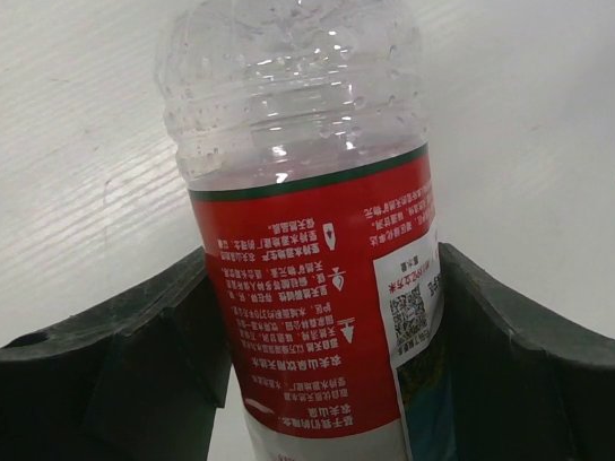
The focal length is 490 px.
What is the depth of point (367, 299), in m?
0.096
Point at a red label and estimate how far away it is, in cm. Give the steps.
Pixel: (296, 235)
Edges: (310, 179), (359, 432)
Size in the image = √((359 − 310)² + (432 − 179)²) = 258 px
Physical size ≈ 5.3 cm
Depth = focal length × physical size / size in the image = 490 × 5.3 / 258 = 10.1 cm
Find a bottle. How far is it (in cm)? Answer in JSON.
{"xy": [289, 81], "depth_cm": 9.4}
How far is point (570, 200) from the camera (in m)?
0.286
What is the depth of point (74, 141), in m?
0.231
